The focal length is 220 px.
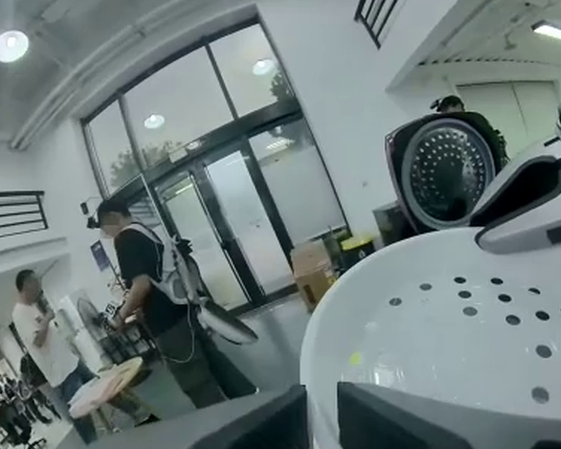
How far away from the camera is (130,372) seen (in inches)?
42.54

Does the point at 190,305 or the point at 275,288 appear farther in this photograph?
the point at 275,288

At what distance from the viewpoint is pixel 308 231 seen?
3.370 metres

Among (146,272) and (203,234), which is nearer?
(146,272)

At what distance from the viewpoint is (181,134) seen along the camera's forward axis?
344.4 centimetres

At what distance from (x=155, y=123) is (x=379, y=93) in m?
3.390

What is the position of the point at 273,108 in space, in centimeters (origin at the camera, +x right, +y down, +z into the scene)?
(-13.0, -169.9, 323.8)

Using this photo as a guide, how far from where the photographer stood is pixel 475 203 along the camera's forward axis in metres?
0.392

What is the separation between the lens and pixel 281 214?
3.386 metres

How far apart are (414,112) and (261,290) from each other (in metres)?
3.530

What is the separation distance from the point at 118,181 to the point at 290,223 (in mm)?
3001

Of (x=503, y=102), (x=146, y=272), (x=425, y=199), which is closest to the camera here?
(x=425, y=199)

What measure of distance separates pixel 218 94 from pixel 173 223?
2.065 m

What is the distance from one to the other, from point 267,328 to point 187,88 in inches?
149.09

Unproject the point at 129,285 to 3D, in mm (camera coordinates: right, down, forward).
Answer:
(-846, 301, 1128)

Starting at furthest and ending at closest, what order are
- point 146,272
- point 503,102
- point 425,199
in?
point 503,102, point 146,272, point 425,199

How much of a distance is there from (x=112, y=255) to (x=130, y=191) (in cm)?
105.0

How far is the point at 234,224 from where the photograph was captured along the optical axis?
11.330 feet

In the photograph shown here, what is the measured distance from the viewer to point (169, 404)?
181.9 centimetres

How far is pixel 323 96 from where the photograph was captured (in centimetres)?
299.5

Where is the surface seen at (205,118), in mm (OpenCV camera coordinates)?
(-1159, -1624, 3389)

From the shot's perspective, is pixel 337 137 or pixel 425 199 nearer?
pixel 425 199

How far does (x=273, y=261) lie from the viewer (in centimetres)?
344.9
